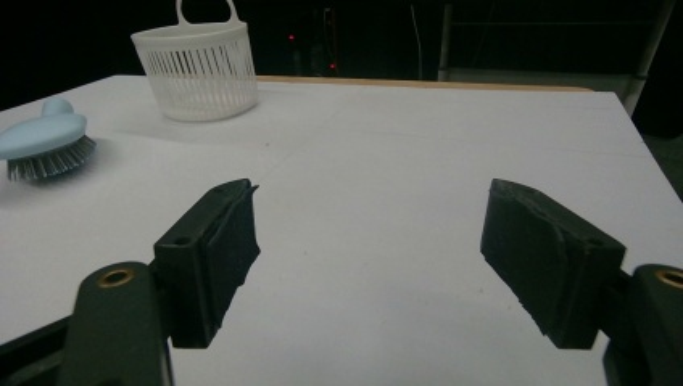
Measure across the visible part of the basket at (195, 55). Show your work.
Actual span ≈ 12.2 cm
Opposite edges: (148, 80), (248, 40)
Apparent span = sqrt((248 - 148)^2 + (80 - 40)^2) = 108 px
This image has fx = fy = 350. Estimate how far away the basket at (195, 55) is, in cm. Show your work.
Depth = focal length * actual span / apparent span = 350 * 12.2 / 108 = 39.5 cm
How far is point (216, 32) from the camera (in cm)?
35.8
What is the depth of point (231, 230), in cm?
8.1
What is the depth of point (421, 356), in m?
0.150
